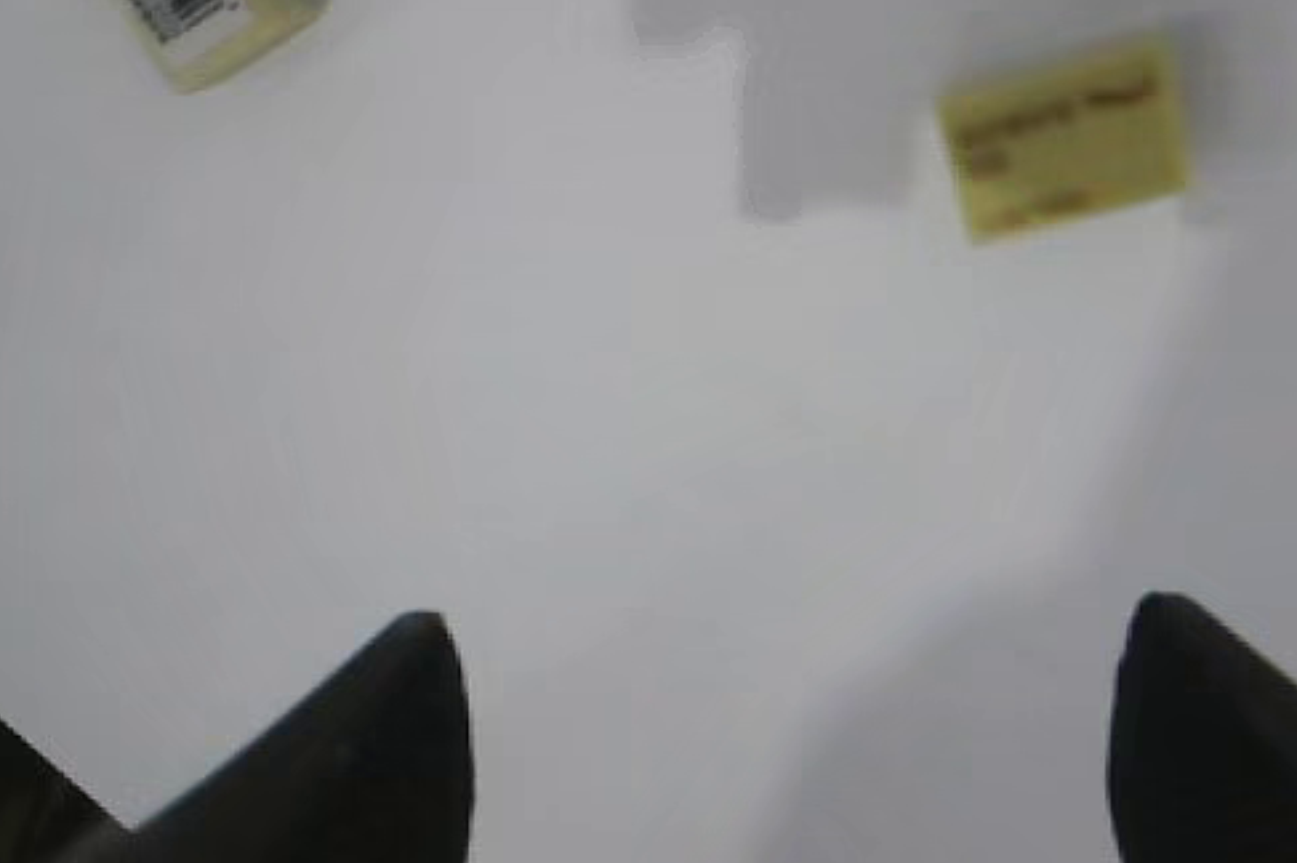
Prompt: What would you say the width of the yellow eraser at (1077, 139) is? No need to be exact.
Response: 2 cm.

